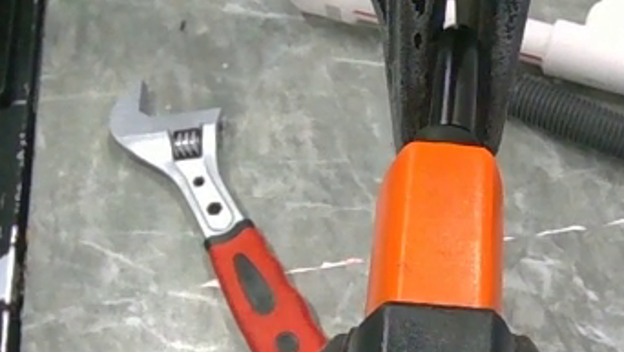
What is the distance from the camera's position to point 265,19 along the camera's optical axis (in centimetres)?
54.6

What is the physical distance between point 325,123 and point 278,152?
1.33 inches

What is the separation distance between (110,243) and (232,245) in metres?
0.08

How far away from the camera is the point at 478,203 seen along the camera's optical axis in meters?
0.11

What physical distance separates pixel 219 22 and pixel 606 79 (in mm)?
254

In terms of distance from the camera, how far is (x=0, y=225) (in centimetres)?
50.1

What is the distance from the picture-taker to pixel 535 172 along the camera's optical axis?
0.45 m

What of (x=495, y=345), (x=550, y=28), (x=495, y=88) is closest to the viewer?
(x=495, y=345)

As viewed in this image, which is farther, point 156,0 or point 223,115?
point 156,0

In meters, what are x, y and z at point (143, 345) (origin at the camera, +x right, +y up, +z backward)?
(-0.089, -0.093, -0.446)

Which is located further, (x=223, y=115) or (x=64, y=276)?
(x=223, y=115)

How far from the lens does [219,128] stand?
501 millimetres

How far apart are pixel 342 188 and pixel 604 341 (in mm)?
174

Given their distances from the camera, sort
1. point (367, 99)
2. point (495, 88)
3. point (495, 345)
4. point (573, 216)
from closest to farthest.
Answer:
1. point (495, 345)
2. point (495, 88)
3. point (573, 216)
4. point (367, 99)

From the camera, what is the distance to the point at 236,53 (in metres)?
0.54

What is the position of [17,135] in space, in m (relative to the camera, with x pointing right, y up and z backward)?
(-0.177, 0.023, -0.532)

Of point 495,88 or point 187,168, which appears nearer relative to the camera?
point 495,88

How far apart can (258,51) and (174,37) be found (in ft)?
0.19

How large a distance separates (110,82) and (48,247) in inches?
4.54

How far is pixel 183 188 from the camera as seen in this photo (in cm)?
47.8

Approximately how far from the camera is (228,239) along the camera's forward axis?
451 mm

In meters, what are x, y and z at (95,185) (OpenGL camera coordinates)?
(-0.125, -0.007, -0.504)

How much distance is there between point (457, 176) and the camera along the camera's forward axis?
0.362ft
